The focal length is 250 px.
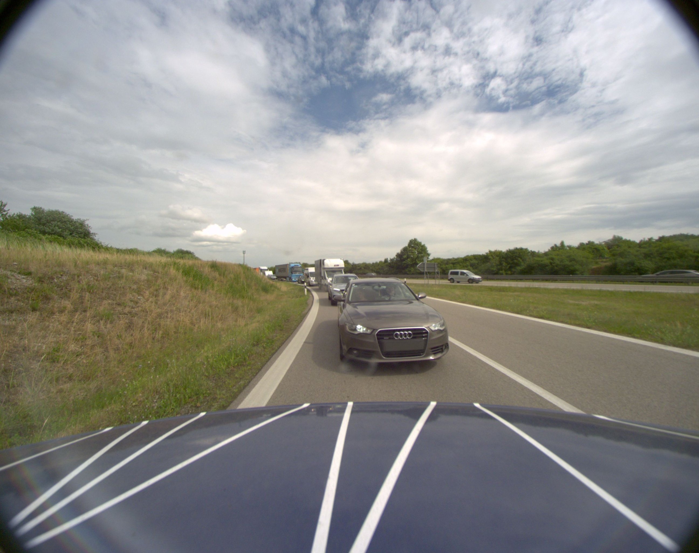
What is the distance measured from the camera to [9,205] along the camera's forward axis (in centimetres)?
3422

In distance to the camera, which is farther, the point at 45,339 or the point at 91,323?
the point at 91,323

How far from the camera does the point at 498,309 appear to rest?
32.7 ft

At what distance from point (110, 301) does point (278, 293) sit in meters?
13.6

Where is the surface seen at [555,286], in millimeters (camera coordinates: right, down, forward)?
(20979, 740, 25212)

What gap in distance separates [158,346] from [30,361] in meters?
2.44

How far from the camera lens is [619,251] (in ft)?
135

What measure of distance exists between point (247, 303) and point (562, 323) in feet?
43.4

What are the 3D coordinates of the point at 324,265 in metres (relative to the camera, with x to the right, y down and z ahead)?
(-2.63, -1.39, 23.91)

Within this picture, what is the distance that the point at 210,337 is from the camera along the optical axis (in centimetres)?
822

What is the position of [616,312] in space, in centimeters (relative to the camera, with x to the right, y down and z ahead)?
(1258, 159, 1164)

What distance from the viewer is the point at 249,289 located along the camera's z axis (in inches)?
746

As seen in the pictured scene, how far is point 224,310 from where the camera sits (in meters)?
11.3

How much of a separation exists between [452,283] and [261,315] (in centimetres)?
2679

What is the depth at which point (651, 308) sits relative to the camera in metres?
12.8

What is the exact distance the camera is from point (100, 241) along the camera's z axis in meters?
27.7

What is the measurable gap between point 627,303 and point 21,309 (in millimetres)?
25444

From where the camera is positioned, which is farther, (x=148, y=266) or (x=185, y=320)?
(x=148, y=266)

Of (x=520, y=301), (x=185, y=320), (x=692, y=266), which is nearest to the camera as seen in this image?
(x=185, y=320)

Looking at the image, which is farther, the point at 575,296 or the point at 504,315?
the point at 575,296

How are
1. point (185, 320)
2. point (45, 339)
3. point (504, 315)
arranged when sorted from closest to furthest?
point (45, 339) < point (185, 320) < point (504, 315)

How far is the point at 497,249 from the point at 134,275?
2632 inches

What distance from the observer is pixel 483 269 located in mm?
56193
